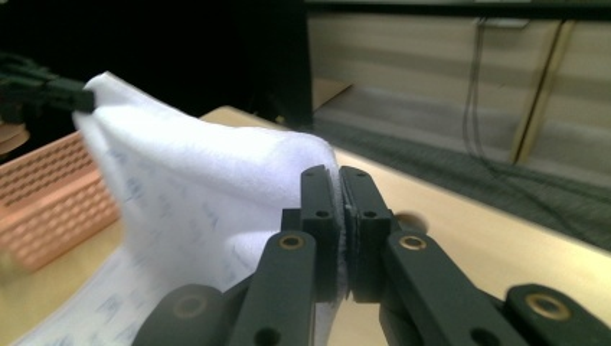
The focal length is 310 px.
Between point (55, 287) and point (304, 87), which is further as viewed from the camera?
point (304, 87)

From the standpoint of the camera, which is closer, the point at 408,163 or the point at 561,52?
the point at 561,52

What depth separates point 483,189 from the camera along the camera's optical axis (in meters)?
1.29

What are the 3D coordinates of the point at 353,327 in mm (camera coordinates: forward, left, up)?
(307, -48, -153)

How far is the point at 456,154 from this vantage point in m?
1.49

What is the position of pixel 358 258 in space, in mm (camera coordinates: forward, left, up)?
(79, -13, -22)

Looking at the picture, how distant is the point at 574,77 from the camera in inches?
42.46

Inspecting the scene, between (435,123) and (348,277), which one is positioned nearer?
(348,277)

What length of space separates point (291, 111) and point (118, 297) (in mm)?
1339

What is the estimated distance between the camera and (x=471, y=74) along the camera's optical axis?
50.52 inches

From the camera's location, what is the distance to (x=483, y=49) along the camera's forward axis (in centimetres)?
120.4

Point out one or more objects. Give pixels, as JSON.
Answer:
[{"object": "basket", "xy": [49, 195]}, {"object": "cloth", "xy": [209, 188]}]

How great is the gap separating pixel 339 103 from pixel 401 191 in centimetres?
173.6

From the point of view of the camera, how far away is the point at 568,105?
1.14 metres

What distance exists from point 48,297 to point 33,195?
0.849 feet

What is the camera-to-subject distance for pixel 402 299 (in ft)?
0.20

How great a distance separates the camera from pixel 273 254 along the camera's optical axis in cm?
6.5

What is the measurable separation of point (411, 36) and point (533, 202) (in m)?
0.84
